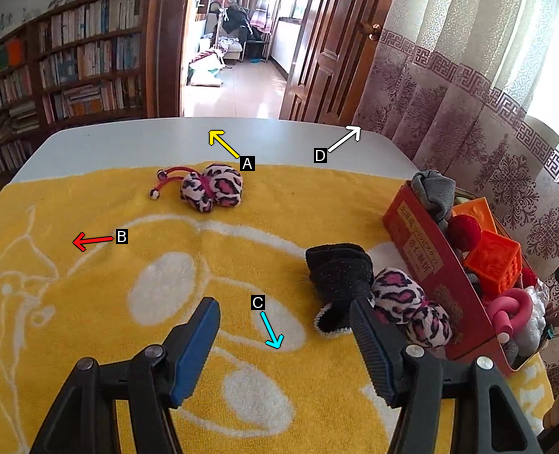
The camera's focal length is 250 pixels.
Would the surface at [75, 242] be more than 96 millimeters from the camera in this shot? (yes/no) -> Yes.
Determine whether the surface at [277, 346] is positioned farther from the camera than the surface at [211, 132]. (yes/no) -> No.
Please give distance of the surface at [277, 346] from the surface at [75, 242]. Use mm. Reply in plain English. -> About 224 millimeters apart.
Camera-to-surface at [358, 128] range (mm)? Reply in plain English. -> About 745 millimeters.
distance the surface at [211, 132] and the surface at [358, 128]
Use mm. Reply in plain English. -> Approximately 527 millimeters.
